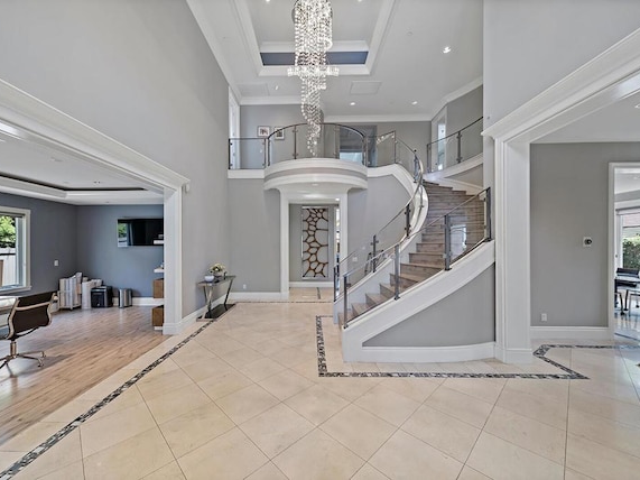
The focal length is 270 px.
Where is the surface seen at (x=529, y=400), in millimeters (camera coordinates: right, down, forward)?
(2094, 1619, 2806)

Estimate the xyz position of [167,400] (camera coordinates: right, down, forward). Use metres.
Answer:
(-1.55, 1.63, 2.62)

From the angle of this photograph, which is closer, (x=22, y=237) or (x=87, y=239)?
(x=22, y=237)

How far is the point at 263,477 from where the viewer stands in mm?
1781

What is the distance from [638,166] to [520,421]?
4970 millimetres

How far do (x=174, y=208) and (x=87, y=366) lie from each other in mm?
2607

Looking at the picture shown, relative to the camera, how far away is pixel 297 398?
271cm

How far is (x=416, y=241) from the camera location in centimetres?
532

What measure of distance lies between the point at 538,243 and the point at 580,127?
71.0 inches

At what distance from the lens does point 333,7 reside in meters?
5.99

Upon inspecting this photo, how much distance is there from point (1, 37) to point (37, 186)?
15.5 ft

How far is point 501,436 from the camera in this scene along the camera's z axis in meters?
2.27

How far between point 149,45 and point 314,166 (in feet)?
12.3

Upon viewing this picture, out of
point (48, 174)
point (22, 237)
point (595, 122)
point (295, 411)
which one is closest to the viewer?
point (295, 411)

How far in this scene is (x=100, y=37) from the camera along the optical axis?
2.94 meters

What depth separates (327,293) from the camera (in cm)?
836

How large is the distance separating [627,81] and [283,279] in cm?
664

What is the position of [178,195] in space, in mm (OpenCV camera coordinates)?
(-2556, -796, 4660)

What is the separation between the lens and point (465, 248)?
3980 millimetres

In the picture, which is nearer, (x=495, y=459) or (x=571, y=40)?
(x=495, y=459)

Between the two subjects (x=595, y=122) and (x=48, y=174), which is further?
(x=48, y=174)

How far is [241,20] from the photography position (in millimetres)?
5720

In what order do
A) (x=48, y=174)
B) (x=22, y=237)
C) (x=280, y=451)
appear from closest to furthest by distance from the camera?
1. (x=280, y=451)
2. (x=48, y=174)
3. (x=22, y=237)
